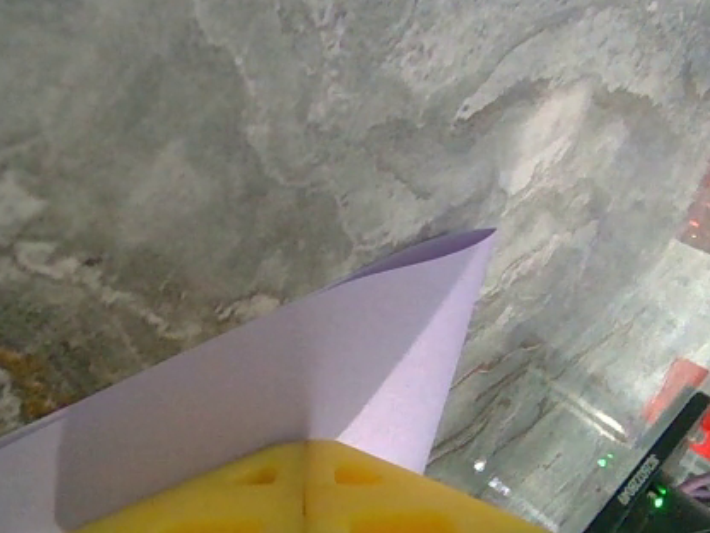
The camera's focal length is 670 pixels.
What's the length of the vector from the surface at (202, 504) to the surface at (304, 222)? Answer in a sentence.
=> The segment joining the surface at (202, 504) and the surface at (304, 222) has a length of 33 millimeters.
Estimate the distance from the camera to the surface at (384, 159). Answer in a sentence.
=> Measured from the camera, the surface at (384, 159) is 77 millimeters away.
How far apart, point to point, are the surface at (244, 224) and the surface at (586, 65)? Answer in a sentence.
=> The estimated distance from the surface at (586, 65) to the surface at (244, 224) is 66 millimeters.
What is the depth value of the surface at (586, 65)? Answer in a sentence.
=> The camera is separated from the surface at (586, 65) by 104 millimeters.
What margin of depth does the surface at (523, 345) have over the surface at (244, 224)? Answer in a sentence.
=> The distance from the camera to the surface at (523, 345) exceeds that to the surface at (244, 224) by 82 millimeters.
